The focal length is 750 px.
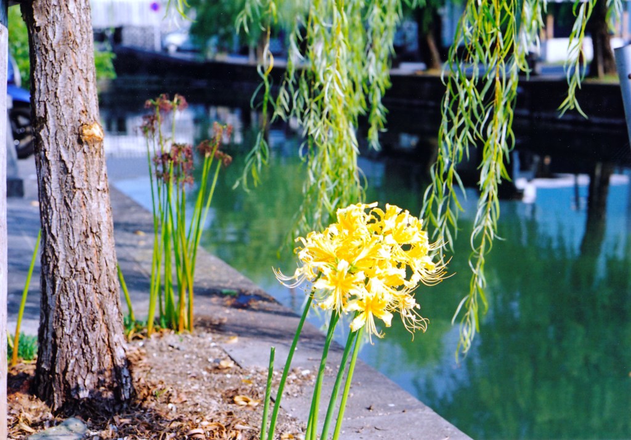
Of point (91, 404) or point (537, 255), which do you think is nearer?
point (91, 404)

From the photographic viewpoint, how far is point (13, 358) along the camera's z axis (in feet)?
10.5

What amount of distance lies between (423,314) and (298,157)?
7.17 meters

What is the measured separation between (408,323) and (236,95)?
23.4 meters

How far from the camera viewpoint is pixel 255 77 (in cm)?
2778

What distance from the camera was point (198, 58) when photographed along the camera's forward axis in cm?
3291

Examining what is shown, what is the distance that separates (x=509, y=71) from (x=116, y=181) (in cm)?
749

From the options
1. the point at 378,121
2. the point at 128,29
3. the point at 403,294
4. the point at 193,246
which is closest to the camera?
the point at 403,294

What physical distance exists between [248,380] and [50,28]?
166 cm

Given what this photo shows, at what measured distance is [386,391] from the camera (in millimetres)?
3279

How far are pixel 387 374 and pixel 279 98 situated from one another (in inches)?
62.4

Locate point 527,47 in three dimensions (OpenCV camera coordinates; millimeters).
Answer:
(835, -681, 2969)

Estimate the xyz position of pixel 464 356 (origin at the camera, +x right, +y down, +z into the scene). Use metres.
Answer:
(0.84, 0.77, 4.25)

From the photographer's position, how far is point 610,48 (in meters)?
17.0

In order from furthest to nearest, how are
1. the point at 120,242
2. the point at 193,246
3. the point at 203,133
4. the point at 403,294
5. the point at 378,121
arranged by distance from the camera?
the point at 203,133 → the point at 120,242 → the point at 378,121 → the point at 193,246 → the point at 403,294

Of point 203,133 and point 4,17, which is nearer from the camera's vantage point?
point 4,17

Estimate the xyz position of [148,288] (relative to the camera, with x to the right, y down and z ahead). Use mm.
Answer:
(-1061, 435, 4789)

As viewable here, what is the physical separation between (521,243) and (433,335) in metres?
2.46

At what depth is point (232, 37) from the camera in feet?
87.8

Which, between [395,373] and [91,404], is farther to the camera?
[395,373]

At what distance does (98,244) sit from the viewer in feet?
9.04

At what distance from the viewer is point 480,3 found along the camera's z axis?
2.69 metres

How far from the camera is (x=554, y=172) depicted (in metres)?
10.4
